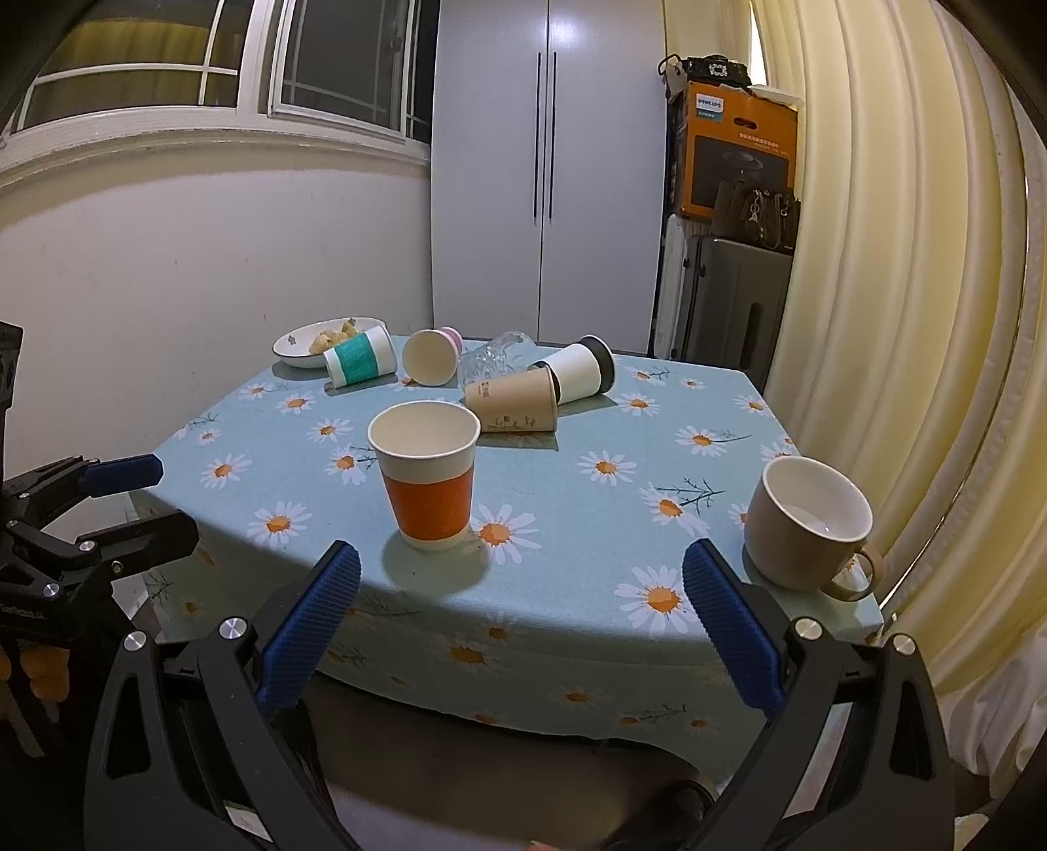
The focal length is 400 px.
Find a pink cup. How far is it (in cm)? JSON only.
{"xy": [432, 357], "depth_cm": 50.8}
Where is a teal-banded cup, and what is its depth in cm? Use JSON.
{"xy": [360, 357], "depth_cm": 49.9}
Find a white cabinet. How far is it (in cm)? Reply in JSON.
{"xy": [544, 164], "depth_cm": 138.8}
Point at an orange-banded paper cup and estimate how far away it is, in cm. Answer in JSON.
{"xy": [429, 478], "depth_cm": 24.0}
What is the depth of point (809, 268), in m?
0.91
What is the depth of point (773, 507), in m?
0.23
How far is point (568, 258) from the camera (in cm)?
158.3
